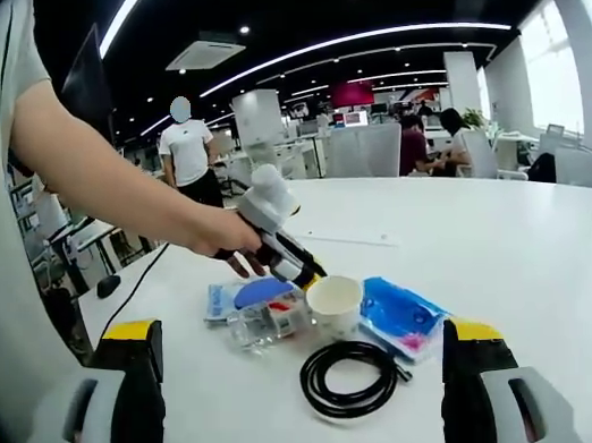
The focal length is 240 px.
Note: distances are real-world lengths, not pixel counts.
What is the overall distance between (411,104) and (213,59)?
4.62m

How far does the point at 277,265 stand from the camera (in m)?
0.29

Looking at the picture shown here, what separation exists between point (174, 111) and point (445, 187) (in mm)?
2040

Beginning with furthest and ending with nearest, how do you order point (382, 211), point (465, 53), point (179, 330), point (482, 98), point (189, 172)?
point (482, 98) → point (465, 53) → point (189, 172) → point (382, 211) → point (179, 330)

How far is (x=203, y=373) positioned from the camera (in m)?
0.28

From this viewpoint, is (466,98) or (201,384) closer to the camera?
(201,384)

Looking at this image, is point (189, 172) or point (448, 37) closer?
point (189, 172)

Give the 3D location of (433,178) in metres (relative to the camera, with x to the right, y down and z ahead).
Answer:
(0.611, -0.188, 0.931)

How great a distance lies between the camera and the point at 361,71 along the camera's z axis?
16.070 ft

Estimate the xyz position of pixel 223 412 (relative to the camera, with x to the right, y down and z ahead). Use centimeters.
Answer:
(-9.0, 24.1, 22.0)

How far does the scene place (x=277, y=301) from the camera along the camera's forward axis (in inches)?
13.69

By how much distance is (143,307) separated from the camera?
0.45 meters

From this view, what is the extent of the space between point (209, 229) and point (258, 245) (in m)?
0.07

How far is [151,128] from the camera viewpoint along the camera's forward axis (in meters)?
4.48

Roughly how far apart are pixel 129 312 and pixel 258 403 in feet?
1.29

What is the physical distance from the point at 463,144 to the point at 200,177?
6.690ft

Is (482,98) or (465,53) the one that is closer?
(465,53)

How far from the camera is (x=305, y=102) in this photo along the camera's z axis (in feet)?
11.65

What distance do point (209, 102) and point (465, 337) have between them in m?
5.97

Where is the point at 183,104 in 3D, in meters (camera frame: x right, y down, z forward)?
(-0.984, -1.013, 1.750)

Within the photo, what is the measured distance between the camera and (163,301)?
0.46 m

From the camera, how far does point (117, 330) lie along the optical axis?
0.08 metres

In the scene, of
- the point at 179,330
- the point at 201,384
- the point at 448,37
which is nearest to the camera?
the point at 201,384
